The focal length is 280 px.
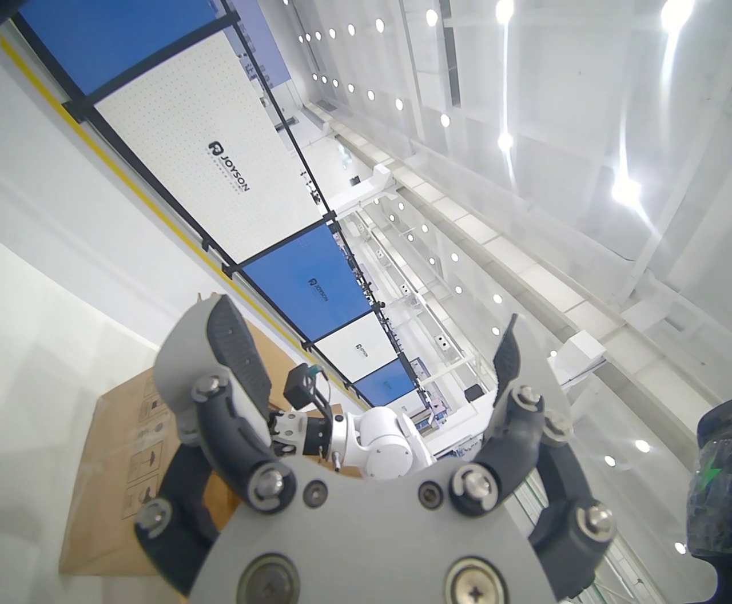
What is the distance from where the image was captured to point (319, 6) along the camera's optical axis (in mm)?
7233

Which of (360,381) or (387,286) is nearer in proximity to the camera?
(360,381)

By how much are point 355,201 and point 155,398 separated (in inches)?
311.90

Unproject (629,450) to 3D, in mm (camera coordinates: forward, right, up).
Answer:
(4857, 4896, -2881)

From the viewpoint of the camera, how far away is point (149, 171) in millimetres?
1880

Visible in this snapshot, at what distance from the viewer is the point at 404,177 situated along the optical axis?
7.968 metres

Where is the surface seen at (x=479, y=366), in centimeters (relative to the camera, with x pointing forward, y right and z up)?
(682.8, 264.0, -163.9)

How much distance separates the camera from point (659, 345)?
4212 millimetres

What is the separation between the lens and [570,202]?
4.776 meters

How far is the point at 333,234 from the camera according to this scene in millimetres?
2820

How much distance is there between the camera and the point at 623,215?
413.2 centimetres

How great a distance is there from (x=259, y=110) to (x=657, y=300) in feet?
20.068

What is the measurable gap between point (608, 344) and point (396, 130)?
24.610 feet

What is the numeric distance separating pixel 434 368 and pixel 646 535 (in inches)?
203.01

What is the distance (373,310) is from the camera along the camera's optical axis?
365.5cm

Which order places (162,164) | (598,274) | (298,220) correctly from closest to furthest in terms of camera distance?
(162,164), (298,220), (598,274)

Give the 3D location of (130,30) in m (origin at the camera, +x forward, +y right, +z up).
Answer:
(1.375, -1.408, 1.561)

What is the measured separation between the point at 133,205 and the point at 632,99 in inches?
219.98

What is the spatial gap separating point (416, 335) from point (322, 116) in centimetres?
756.7

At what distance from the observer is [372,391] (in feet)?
16.238

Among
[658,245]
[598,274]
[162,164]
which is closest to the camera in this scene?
[162,164]

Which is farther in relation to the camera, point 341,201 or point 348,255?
point 341,201

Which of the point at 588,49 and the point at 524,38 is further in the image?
the point at 524,38
